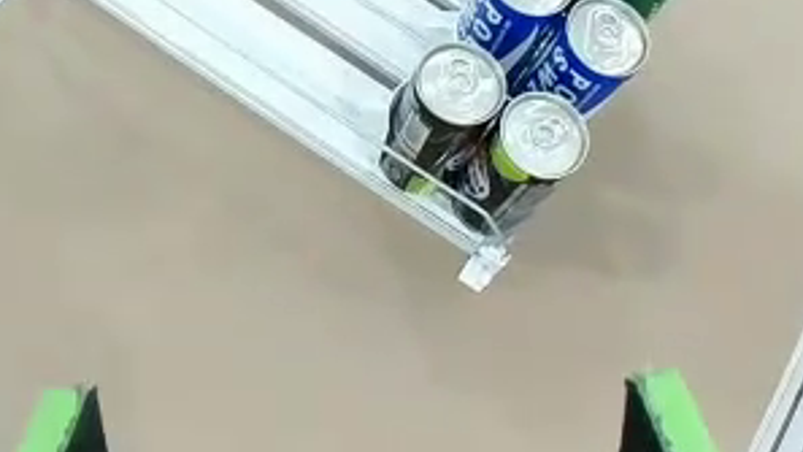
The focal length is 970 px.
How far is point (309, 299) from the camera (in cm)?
59.6
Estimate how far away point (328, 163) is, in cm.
63.7
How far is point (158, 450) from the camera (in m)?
0.541
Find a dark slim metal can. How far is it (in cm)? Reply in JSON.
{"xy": [539, 142], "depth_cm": 52.7}
